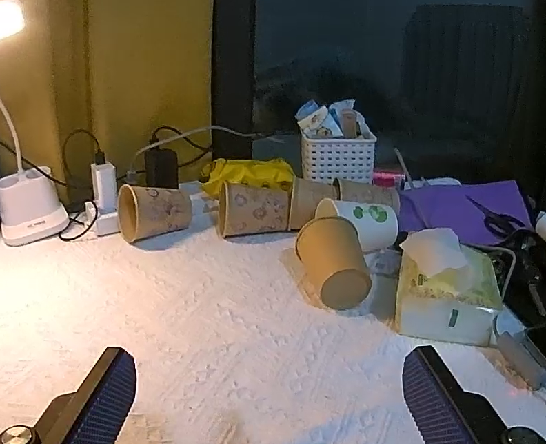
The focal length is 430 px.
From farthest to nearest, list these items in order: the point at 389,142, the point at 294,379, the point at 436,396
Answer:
the point at 389,142, the point at 294,379, the point at 436,396

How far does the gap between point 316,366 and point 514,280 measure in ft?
0.812

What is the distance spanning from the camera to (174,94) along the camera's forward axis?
58.1 centimetres

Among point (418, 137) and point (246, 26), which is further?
point (418, 137)

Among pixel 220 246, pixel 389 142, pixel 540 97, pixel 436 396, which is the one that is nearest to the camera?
pixel 436 396

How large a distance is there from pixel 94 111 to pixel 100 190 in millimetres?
120

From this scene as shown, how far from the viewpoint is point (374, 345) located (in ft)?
1.171

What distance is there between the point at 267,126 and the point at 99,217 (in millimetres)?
317

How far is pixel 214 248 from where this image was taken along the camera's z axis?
20.54 inches

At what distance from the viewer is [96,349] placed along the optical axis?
0.342 meters

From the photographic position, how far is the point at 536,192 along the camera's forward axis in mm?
999

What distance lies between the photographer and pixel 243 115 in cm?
67.2

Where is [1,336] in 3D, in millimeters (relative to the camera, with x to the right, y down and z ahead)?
(-262, 108, 339)

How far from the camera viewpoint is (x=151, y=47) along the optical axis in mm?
536

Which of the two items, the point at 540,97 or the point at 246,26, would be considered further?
the point at 540,97

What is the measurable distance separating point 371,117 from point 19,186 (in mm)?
624

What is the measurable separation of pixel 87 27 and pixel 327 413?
0.546 meters

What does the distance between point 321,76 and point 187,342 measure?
52.6cm

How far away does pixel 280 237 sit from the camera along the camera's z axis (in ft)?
1.799

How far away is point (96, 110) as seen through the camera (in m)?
0.558

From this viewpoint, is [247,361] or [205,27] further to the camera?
[205,27]

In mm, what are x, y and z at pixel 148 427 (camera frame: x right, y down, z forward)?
(-89, 146, 270)

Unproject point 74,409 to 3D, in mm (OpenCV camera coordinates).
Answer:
(-44, 41, 81)
